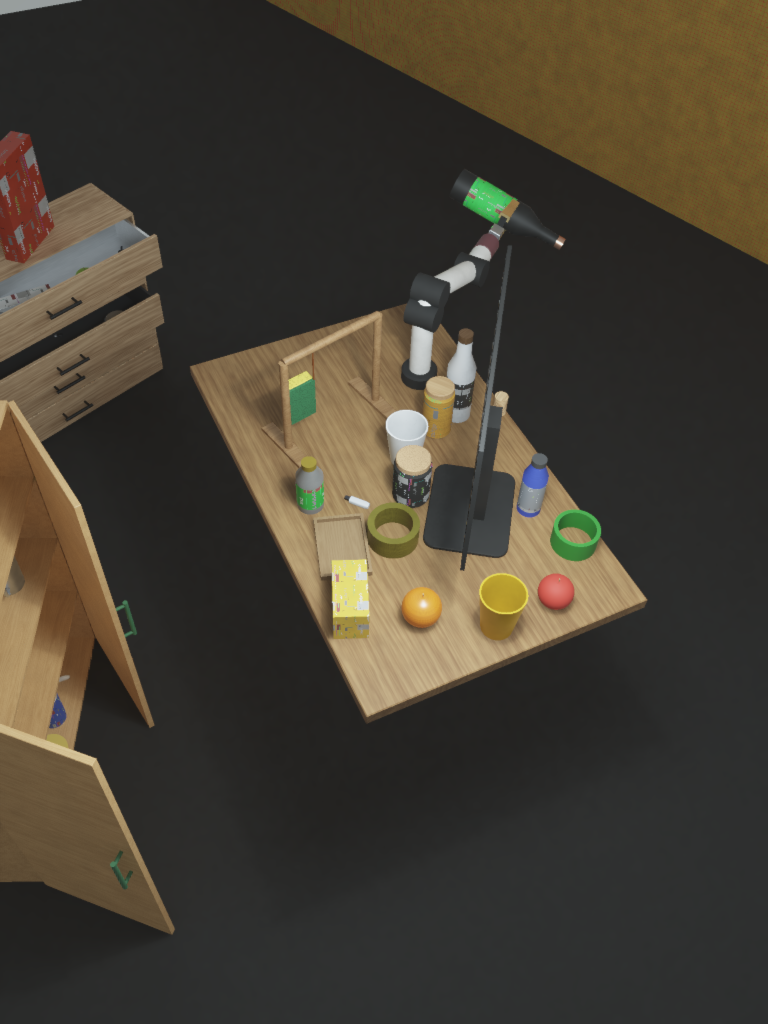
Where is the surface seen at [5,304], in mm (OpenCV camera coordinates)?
(-1094, -600, 2893)

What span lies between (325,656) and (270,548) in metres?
0.417

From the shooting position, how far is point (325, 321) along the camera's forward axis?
3.717 metres

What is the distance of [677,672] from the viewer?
9.320 feet

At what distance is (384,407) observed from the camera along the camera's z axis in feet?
7.201

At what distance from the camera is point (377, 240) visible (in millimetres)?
4027

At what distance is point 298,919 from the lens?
7.850ft

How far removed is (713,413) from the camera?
11.422 ft

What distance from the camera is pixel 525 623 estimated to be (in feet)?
6.152

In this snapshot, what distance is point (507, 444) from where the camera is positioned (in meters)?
2.154

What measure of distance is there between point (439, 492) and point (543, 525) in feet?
0.726

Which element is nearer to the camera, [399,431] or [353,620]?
[353,620]

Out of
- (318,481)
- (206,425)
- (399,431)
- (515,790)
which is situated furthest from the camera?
(206,425)

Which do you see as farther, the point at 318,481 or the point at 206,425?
the point at 206,425

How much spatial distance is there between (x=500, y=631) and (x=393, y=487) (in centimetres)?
38.8

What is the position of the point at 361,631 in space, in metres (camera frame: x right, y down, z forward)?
(-0.041, 0.218, 1.825)

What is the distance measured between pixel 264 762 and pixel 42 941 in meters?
0.664
